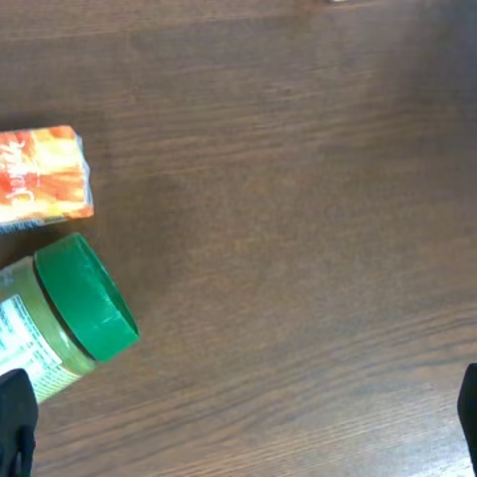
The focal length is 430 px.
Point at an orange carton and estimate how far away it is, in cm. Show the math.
Location: (15, 174)
Endpoints: (8, 133), (20, 229)
Size in the image = sqrt((20 - 8)^2 + (229 - 133)^2) = 97 px
Physical size: about 5.4 cm
Depth = focal length * physical size / size in the image = 430 * 5.4 / 97 = 23.9 cm
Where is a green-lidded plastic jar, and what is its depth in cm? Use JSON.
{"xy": [41, 319], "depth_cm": 19.0}
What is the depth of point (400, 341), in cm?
28.7
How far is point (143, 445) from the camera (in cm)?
25.0
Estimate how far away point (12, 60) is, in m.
0.274
